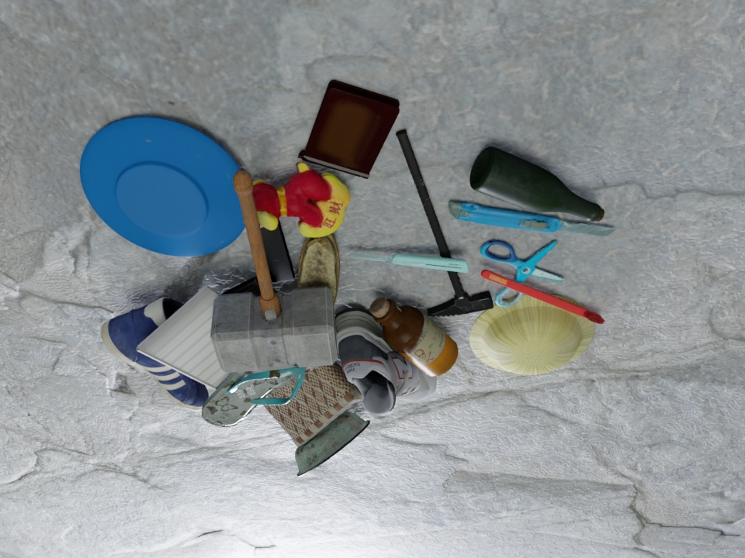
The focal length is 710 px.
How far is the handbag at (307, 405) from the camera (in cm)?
115.8
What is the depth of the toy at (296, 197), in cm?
89.1
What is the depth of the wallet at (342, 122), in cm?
84.4
